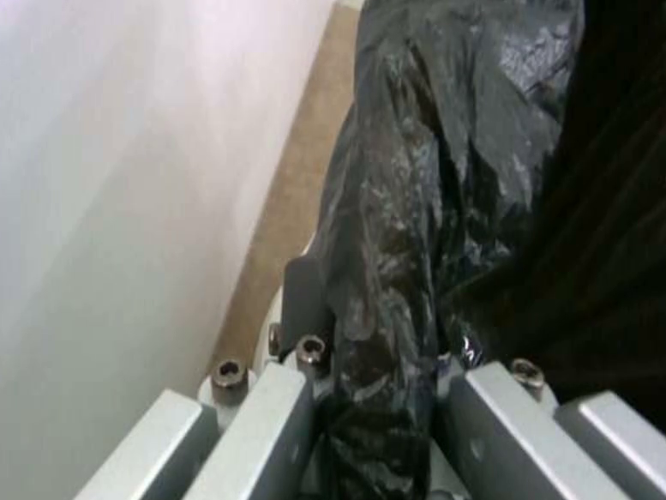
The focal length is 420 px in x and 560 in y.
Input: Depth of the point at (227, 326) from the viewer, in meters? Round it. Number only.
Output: 0.47
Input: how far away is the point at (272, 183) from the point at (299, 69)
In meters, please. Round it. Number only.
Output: 0.14
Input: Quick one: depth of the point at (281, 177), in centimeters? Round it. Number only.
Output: 60
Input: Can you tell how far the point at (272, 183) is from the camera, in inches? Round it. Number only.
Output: 23
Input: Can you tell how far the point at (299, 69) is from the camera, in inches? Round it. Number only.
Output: 24
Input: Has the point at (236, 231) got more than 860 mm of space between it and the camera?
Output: No.
